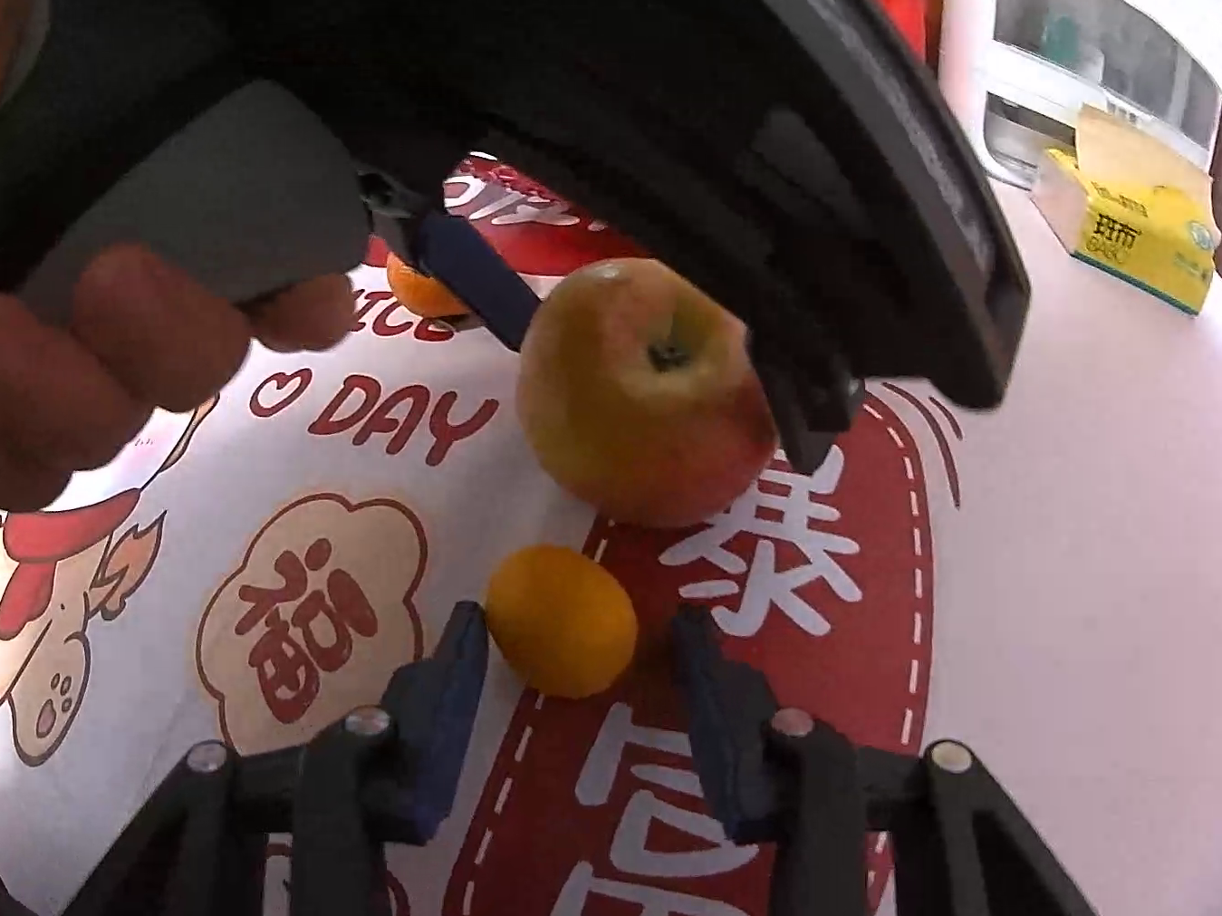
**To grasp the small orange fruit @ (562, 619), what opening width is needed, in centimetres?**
3.5 centimetres

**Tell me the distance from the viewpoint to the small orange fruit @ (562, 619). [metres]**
0.107 metres

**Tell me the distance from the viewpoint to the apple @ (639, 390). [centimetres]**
11.4 centimetres

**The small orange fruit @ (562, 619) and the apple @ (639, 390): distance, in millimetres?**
49 millimetres

